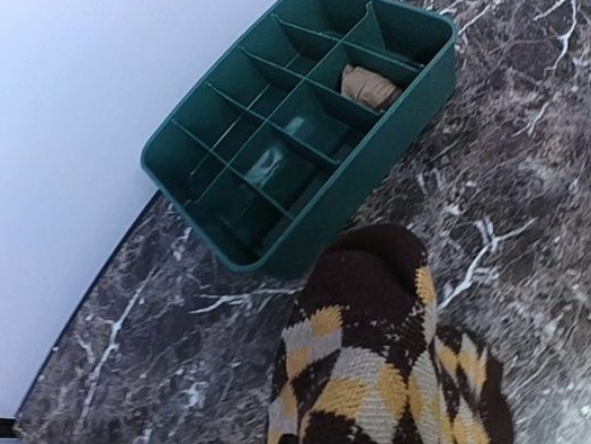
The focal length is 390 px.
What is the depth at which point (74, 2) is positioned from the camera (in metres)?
0.322

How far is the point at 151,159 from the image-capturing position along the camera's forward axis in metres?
0.428

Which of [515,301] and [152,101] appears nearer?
[515,301]

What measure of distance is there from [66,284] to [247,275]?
0.305 metres

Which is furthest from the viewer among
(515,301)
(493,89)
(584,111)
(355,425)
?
(493,89)

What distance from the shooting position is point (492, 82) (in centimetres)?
36.1

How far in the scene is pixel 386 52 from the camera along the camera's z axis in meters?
0.428

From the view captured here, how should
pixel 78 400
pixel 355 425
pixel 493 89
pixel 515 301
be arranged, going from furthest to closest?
pixel 78 400
pixel 493 89
pixel 515 301
pixel 355 425

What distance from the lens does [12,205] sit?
1.272 feet

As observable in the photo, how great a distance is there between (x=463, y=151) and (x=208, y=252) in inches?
11.63

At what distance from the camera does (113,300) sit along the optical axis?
0.481m

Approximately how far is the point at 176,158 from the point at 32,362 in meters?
0.431

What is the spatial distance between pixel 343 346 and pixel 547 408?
25.3cm

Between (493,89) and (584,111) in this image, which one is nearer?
(584,111)

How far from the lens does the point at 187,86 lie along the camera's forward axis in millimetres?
477

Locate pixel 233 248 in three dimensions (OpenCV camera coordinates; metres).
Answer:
(-0.058, 0.025, 0.360)

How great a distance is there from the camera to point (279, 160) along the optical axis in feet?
1.335

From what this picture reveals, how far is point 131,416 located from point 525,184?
501 millimetres

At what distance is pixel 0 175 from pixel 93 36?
192 mm

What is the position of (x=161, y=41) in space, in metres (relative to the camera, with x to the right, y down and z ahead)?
(-0.162, -0.221, 0.417)

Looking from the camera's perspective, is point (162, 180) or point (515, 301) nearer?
point (515, 301)

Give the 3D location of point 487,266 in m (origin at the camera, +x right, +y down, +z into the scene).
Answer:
(0.165, 0.037, 0.302)

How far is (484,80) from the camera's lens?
0.366 meters
